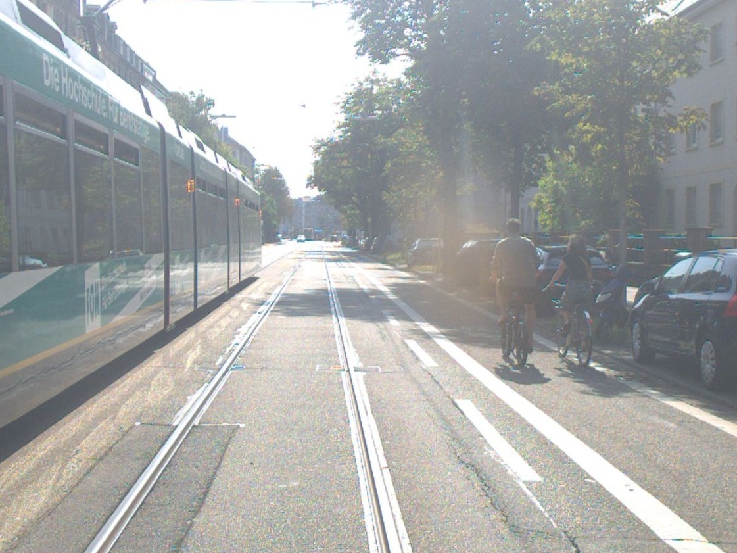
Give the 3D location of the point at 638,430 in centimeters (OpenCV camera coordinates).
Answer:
(229, 124, 914)

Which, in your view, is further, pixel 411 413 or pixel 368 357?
pixel 368 357

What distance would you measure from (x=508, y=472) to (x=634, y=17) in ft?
41.1

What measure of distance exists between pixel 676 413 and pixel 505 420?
6.92 feet

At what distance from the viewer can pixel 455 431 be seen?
862cm

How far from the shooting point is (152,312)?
12953 mm

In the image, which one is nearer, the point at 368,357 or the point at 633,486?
the point at 633,486

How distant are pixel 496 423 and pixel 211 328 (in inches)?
382

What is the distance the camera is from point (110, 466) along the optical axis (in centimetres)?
713

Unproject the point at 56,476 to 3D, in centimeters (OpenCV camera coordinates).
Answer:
(-201, 122, 684)

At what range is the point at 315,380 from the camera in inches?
459

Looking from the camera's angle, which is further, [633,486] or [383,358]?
[383,358]

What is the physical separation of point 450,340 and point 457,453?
8802mm

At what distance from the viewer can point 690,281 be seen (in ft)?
42.1

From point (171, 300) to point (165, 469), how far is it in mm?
7743

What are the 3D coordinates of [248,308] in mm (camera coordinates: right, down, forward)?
(-2550, 656, 22575)

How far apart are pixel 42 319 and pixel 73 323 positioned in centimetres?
97

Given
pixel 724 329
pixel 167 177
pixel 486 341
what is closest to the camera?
pixel 724 329

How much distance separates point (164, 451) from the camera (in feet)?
25.6

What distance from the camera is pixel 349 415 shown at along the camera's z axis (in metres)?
9.38

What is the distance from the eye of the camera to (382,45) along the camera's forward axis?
126ft

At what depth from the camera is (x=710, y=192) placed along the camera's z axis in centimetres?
4183

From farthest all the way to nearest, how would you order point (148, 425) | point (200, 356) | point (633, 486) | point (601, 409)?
point (200, 356)
point (601, 409)
point (148, 425)
point (633, 486)
